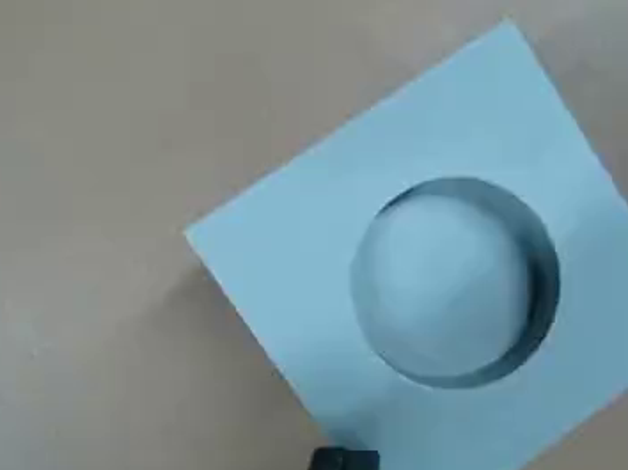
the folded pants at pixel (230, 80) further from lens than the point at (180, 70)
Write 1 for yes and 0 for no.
I can't find the folded pants in this picture.
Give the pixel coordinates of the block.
(447, 281)
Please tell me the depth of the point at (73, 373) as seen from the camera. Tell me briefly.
About 9.5 in.
